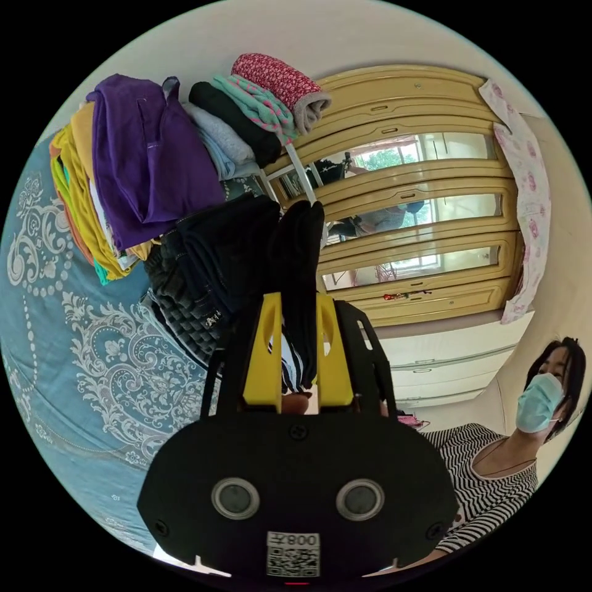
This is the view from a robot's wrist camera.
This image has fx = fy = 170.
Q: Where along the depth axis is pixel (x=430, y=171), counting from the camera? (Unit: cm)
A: 63.2 cm.
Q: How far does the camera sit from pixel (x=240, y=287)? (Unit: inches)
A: 8.4 in.
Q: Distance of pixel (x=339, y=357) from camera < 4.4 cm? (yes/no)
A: No.
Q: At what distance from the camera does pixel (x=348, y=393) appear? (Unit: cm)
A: 6.4 cm.
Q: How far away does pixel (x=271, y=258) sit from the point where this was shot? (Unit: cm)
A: 22.3 cm.
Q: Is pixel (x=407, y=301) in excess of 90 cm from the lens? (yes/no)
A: Yes.
